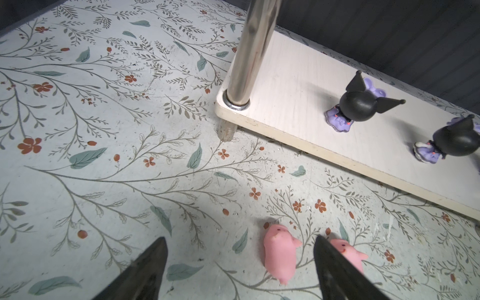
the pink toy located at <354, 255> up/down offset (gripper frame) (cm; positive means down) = 9
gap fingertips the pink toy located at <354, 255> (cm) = 16
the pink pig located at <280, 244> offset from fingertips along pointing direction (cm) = 5
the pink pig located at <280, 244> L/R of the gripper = right
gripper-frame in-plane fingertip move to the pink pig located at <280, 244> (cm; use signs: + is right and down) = 4, 6
